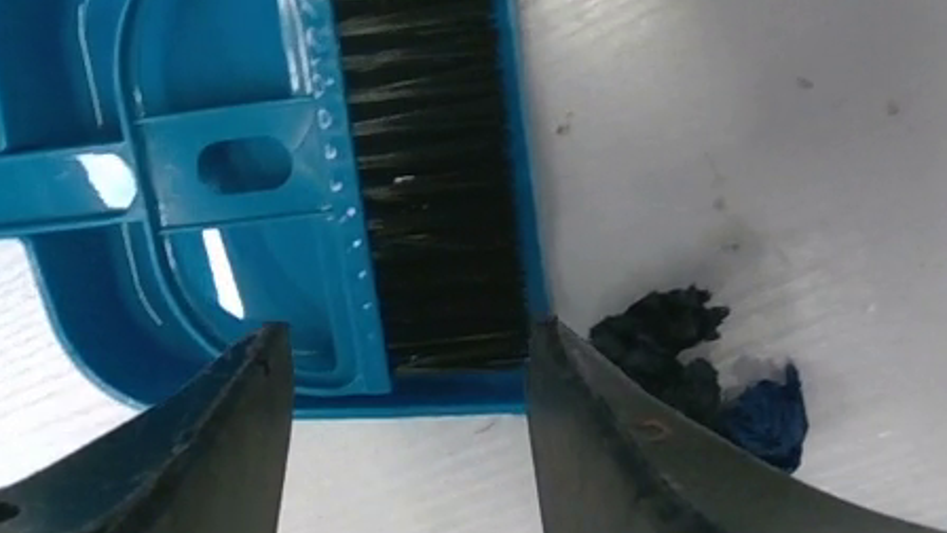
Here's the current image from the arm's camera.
**Question:** How much more forward travel do the fingers need to be level with the blue dustpan?
**Answer:** about 5.2 cm

**Question:** Which way must you shift to be aligned with the blue dustpan: left or right?
**Answer:** left

